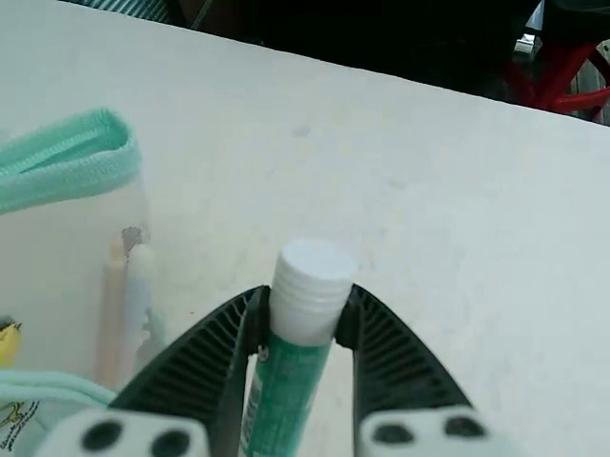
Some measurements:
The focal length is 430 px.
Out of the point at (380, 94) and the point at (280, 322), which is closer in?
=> The point at (280, 322).
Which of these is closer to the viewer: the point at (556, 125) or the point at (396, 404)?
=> The point at (396, 404).
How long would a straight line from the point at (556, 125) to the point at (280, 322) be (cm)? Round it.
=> 45 centimeters.
